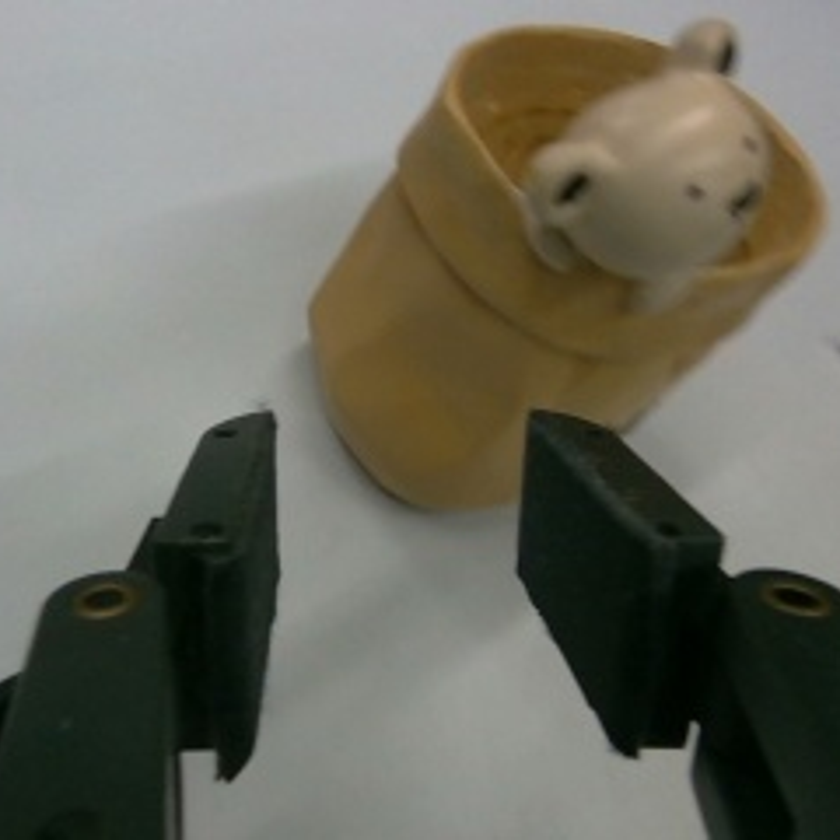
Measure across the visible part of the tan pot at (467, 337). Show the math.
Real size: about 6.4 cm
Edges: (410, 133), (662, 386)
Apparent size = sqrt((662 - 410)^2 + (386 - 133)^2) = 357 px
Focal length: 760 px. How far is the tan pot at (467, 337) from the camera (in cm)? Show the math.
Distance from the camera = focal length * real size / apparent size = 760 * 6.4 / 357 = 13.6 cm
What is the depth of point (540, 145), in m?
0.166
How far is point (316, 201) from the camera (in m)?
0.224
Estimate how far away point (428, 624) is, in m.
0.160
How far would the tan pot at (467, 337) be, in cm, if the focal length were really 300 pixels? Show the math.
Distance from the camera = focal length * real size / apparent size = 300 * 6.4 / 357 = 5.4 cm
